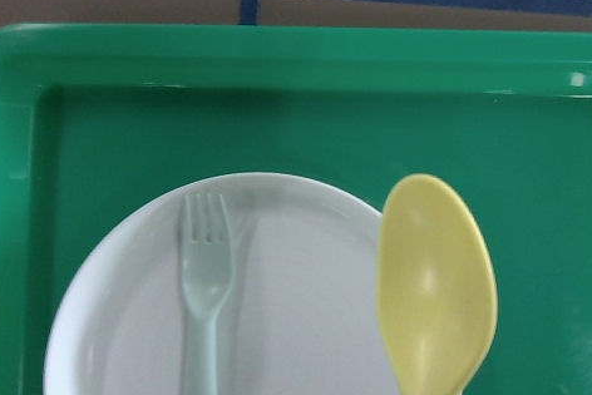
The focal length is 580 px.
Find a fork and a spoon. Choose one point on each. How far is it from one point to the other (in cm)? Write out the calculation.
Fork: pixel (208, 263), depth: about 26.7 cm
Spoon: pixel (437, 291), depth: about 15.5 cm
Offset in the image plane: about 9.6 cm
Depth offset = 26.7 - 15.5 = 11.2 cm
Distance = sqrt(offset in the image plane^2 + depth offset^2) = sqrt(9.6^2 + 11.2^2) = 14.8 cm
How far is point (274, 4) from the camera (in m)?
0.285
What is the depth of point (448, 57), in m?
0.253
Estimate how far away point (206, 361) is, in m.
0.265
